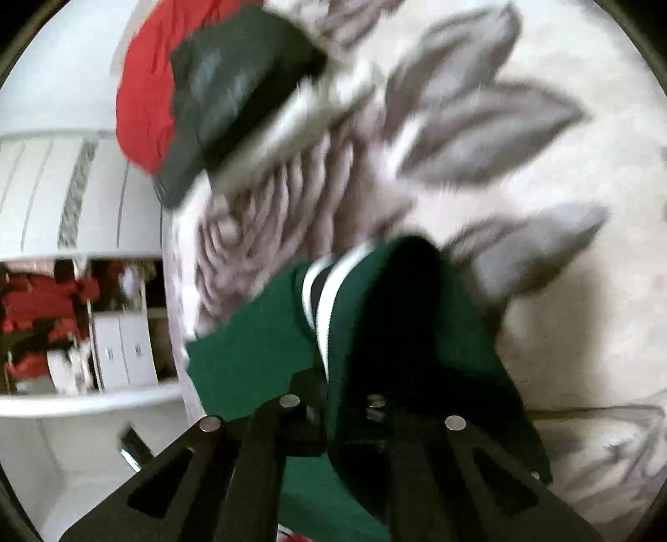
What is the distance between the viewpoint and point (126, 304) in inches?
43.10

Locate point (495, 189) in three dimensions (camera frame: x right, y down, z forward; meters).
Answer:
(0.138, -0.080, 0.177)

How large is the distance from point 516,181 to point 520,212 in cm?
2.7

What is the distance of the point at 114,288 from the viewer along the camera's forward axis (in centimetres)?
106.4

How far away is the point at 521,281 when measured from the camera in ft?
0.538

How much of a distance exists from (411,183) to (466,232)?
73 mm

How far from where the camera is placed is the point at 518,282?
166mm

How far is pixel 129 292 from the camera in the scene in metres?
1.117

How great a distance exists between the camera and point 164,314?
4.280 feet

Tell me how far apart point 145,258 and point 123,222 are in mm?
337

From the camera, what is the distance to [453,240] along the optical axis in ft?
0.674

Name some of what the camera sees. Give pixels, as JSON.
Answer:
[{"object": "green garment", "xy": [259, 350]}]

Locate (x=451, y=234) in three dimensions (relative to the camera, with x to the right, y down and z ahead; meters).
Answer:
(0.104, -0.042, 0.207)

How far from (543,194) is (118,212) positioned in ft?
6.389

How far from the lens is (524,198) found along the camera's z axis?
0.159 metres
